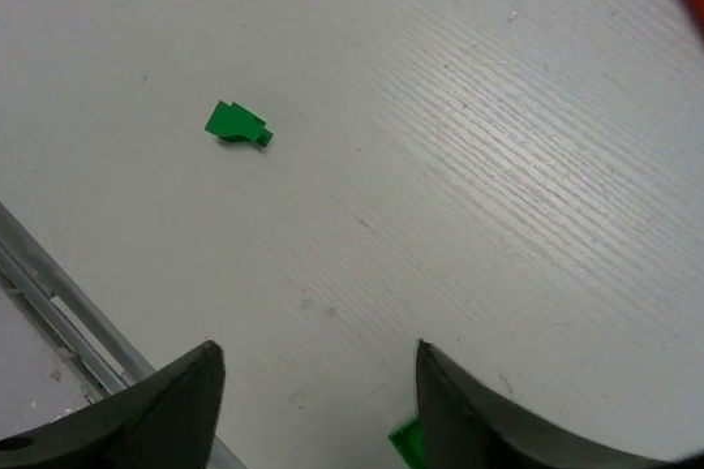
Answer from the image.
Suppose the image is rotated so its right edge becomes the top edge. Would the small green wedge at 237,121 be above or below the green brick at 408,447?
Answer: Below
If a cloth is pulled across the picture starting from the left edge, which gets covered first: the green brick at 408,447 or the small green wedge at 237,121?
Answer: The small green wedge
